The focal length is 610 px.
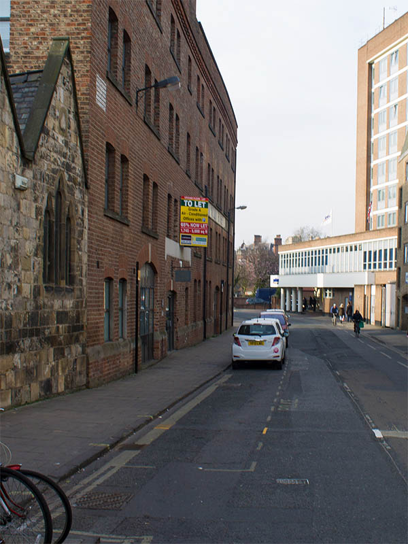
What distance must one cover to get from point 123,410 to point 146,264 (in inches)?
378

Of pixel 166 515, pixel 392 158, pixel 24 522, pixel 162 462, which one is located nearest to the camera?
pixel 24 522

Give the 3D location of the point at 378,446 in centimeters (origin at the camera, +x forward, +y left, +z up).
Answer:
(876, -250, -250)

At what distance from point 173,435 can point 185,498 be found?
3.33 meters

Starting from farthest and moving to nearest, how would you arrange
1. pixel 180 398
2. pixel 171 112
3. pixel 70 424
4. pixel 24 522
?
pixel 171 112 > pixel 180 398 > pixel 70 424 > pixel 24 522

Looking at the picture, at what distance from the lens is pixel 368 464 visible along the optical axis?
7.68 metres

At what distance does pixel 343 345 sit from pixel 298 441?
2434 centimetres

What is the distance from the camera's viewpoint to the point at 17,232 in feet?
35.9

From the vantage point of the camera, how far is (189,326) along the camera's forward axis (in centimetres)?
2930

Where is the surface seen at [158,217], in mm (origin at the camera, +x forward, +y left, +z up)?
(21828, 1618, 1959)

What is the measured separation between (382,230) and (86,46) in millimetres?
50714

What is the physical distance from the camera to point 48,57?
1276 centimetres

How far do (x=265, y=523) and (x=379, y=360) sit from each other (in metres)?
20.2

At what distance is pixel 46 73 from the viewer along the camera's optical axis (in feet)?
40.8

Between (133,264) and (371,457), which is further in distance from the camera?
(133,264)

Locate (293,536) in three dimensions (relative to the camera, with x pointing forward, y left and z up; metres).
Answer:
(5.18, -0.76, -2.24)

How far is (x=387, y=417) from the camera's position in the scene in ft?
37.0

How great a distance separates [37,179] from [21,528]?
27.6ft

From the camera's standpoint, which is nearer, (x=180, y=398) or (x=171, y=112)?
(x=180, y=398)

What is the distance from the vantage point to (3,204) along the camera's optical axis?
10.5 meters

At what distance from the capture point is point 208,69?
110 feet

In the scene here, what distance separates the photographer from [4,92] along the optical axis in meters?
10.6
